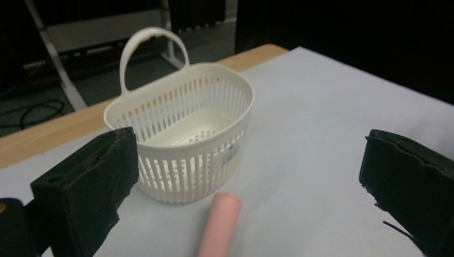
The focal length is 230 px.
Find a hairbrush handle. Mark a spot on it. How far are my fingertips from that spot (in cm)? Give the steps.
Where the fingertips would meet: at (246, 144), depth ≈ 11.4 cm
Hairbrush handle: at (220, 225), depth ≈ 21.3 cm
Ahead = object depth - fingertip depth = 21.3 - 11.4 = 9.9 cm
Right of the fingertips ≈ -1.6 cm
Down from the fingertips ≈ 8.1 cm
Distance = √(ahead² + right² + down²) = √(9.9² + (-1.6)² + 8.1²) = 12.9 cm
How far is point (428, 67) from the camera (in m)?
0.631
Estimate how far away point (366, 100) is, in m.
0.441
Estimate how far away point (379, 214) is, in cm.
26.4
